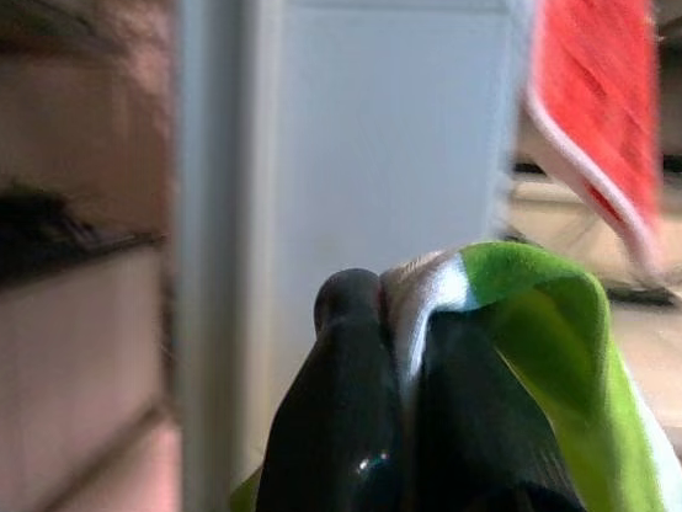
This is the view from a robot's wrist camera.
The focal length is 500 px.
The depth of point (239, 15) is 259 millimetres.
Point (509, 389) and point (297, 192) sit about 236 millimetres from each other.
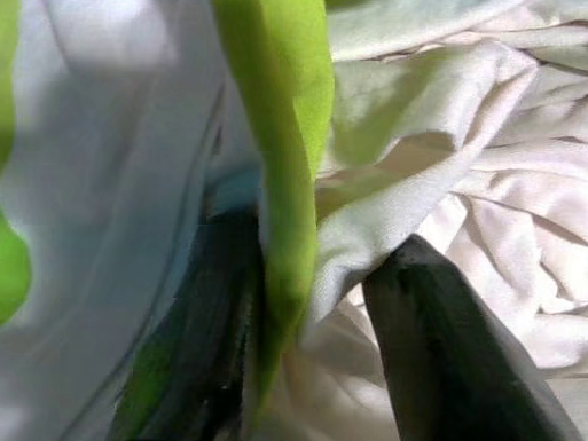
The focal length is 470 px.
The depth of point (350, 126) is 103 millimetres.
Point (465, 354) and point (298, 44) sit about 55 millimetres from each other.
